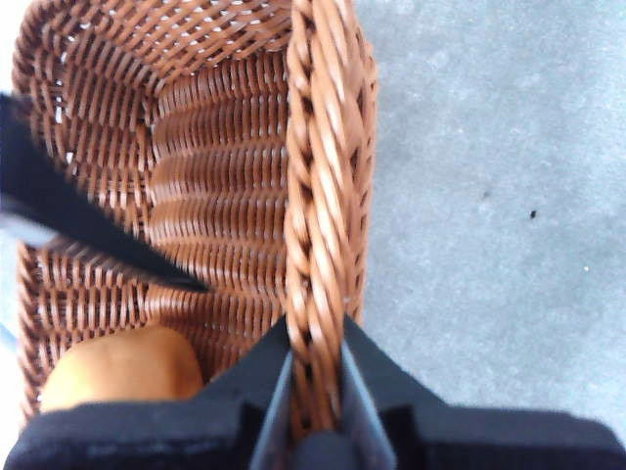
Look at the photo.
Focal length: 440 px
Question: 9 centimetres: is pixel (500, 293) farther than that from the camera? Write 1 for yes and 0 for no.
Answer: 1

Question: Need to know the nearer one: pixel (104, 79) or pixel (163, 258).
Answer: The nearer one is pixel (163, 258).

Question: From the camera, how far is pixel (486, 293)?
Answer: Around 23.0 centimetres.

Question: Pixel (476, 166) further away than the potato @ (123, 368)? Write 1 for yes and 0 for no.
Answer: 1

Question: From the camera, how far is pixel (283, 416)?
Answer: 10.1 centimetres or so.

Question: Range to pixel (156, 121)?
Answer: The camera is 24.0 centimetres from pixel (156, 121).

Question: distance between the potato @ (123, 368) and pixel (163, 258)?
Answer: Approximately 4.5 centimetres.

